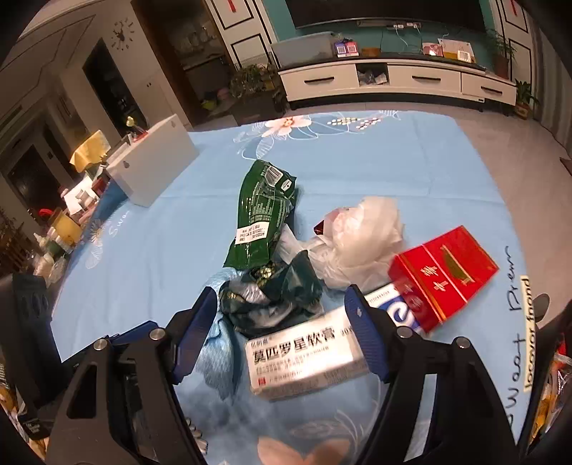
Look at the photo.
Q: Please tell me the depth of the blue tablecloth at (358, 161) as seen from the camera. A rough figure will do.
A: 28 centimeters
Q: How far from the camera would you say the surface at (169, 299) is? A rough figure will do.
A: 22 centimeters
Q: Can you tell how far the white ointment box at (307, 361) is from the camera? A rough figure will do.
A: 13 centimeters
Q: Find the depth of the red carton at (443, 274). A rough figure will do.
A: 12 centimeters
